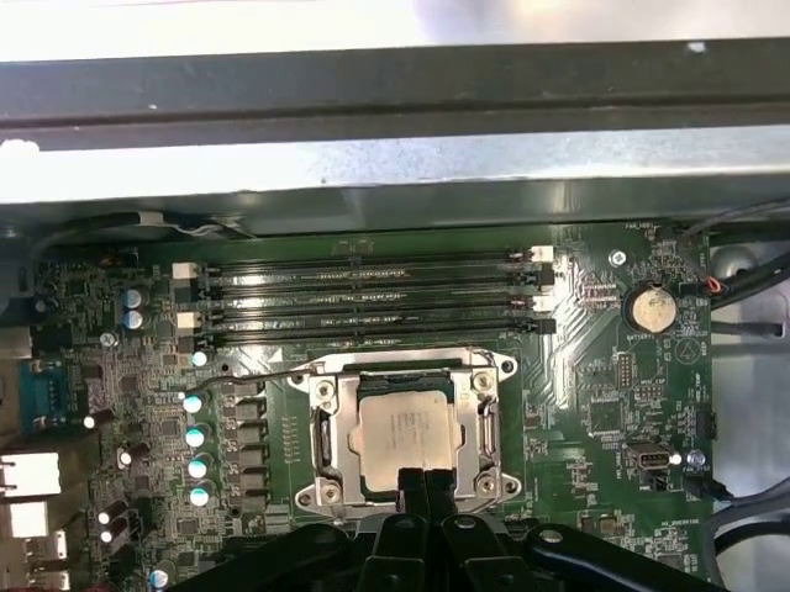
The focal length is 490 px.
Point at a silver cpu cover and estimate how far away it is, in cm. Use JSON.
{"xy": [365, 438], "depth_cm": 21.3}
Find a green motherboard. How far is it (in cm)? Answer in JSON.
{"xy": [599, 315], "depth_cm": 22.2}
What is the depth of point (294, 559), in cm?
9.9
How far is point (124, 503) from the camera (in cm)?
21.8
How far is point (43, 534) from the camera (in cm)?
19.1
